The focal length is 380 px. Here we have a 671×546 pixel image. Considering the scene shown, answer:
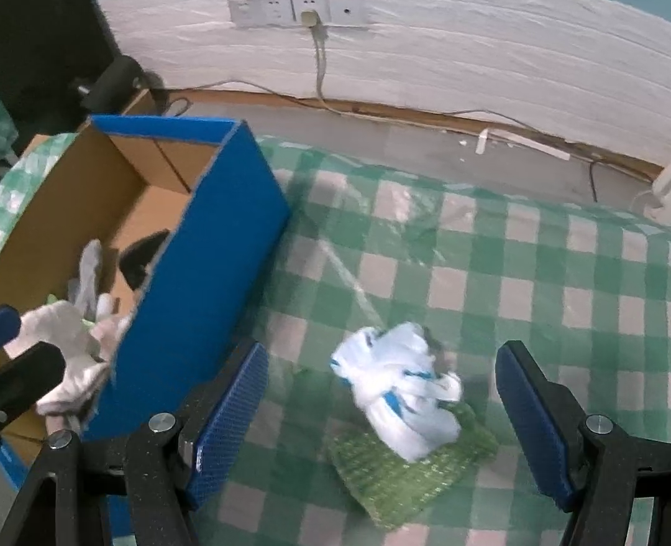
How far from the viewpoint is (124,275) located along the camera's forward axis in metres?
0.32

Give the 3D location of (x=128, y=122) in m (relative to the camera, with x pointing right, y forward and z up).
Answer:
(-0.197, 0.299, 0.133)

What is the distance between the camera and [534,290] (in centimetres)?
29.3

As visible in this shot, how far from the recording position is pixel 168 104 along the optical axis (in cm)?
106.6

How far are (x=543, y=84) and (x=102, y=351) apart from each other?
34.16 inches

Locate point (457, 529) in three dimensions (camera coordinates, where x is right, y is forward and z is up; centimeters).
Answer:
(8.2, 22.6, -19.1)

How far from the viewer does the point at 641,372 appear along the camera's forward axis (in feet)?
0.82

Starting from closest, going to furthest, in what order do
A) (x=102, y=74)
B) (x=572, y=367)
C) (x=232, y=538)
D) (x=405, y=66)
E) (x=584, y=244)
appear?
(x=232, y=538), (x=572, y=367), (x=584, y=244), (x=405, y=66), (x=102, y=74)

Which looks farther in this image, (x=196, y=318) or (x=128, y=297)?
(x=128, y=297)

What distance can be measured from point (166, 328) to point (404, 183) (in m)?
0.23

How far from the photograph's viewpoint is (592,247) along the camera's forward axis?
289 millimetres

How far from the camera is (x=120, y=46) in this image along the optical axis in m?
0.93

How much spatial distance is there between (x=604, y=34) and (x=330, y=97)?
0.68 m

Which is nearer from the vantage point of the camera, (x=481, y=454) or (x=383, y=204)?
(x=481, y=454)

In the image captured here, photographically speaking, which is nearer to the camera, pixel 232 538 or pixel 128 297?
pixel 232 538

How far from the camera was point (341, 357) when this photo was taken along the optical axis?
10.79 inches

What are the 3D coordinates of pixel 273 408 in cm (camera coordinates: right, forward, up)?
(-4.8, 27.2, -10.1)

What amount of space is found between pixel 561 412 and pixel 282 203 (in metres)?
0.28

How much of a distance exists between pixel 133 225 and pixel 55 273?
0.11 meters

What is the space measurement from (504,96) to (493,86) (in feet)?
0.11

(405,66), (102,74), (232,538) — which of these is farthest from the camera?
(102,74)

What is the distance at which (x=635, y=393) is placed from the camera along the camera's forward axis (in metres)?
0.24

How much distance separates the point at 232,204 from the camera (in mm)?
256
